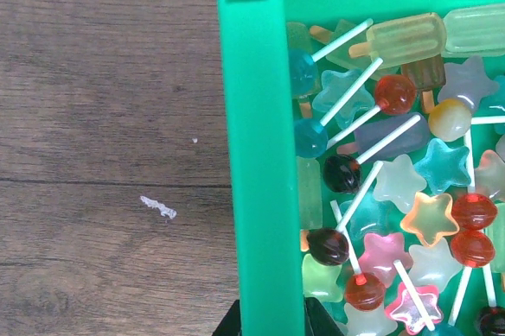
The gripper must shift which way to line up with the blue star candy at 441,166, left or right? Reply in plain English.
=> Aligning the TCP with the blue star candy at 441,166 requires a shift to the right.
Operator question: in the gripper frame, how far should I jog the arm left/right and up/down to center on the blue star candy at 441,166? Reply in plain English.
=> The alignment correction needed for the blue star candy at 441,166 in gripper coordinates is 0.060 metres right and 0.029 metres up.
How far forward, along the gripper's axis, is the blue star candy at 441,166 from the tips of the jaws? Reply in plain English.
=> Only counting the approach direction, the blue star candy at 441,166 is forward of the fingertip plane by 0.044 metres.
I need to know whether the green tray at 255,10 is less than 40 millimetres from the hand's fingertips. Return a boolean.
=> false
